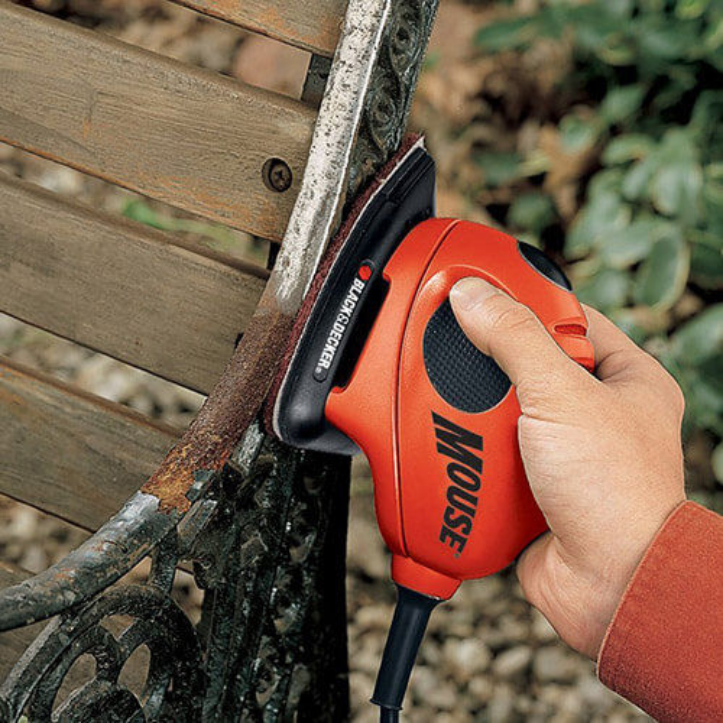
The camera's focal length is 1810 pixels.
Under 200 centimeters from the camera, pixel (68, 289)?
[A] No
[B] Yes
[B]
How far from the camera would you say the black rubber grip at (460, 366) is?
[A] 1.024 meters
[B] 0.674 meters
[B]
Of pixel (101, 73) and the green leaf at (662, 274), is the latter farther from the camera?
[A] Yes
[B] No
[A]
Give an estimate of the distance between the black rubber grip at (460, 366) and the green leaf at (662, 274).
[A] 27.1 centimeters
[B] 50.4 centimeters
[B]
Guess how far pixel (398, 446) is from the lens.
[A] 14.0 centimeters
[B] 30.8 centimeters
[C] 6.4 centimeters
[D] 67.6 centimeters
[D]
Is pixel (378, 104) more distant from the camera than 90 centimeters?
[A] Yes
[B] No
[B]
